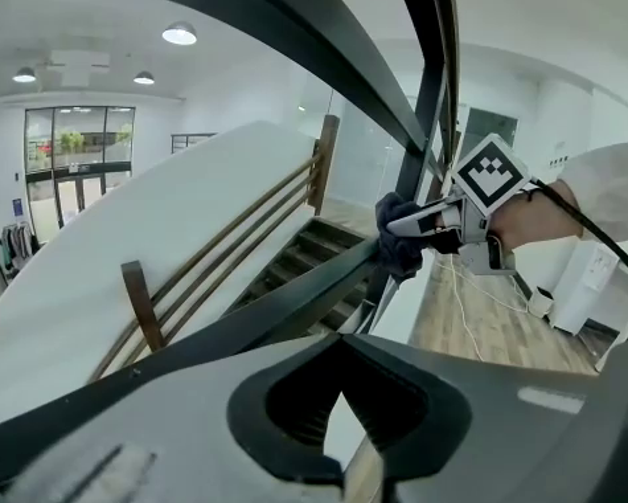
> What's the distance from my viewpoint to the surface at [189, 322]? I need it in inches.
It's about 65.4 in away.
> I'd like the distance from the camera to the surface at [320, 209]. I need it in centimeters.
255.8 cm, roughly.
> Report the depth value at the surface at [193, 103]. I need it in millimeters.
Maybe 4289 mm.
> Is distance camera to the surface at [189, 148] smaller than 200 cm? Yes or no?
yes
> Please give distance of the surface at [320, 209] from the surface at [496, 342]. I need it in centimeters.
Somewhere around 225.8 cm.
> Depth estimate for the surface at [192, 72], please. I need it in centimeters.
That's 383.8 cm.
